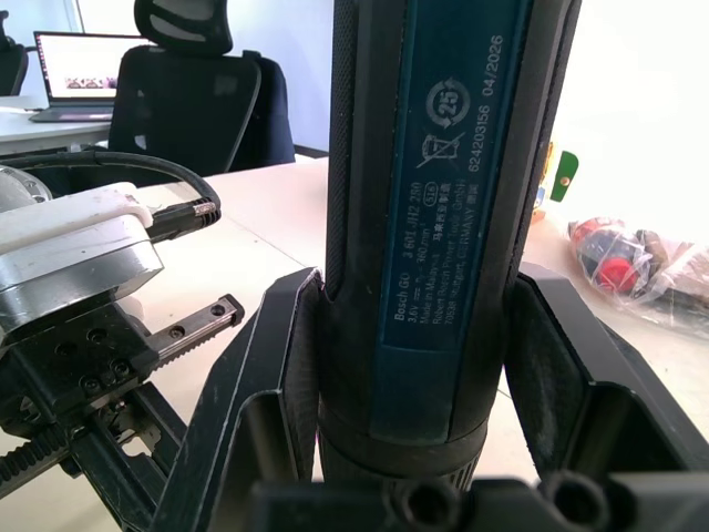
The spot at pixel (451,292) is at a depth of 7.1 centimetres.
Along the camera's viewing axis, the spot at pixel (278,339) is 7.0 centimetres out.
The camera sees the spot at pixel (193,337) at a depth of 17.3 centimetres.
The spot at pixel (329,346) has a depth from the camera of 8.4 centimetres.
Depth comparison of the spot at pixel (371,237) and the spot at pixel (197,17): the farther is the spot at pixel (197,17).
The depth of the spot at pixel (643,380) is 6.0 centimetres.
